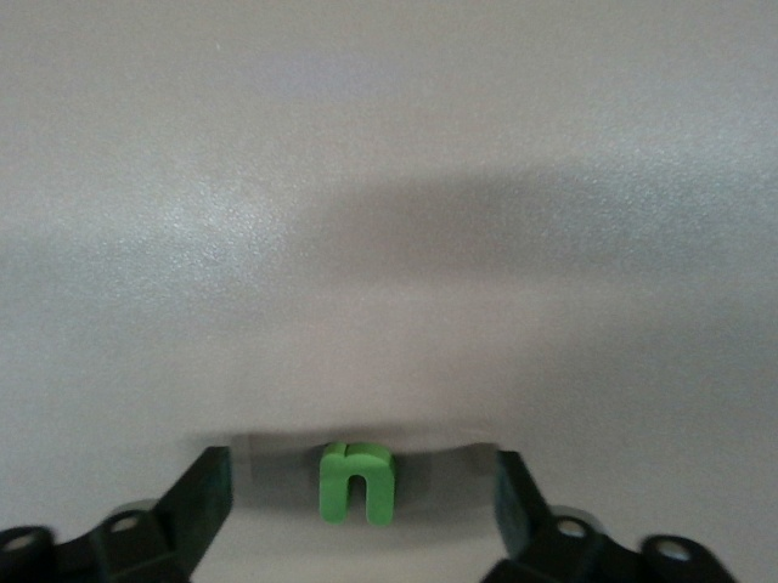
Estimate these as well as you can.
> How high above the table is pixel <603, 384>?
0.0 centimeters
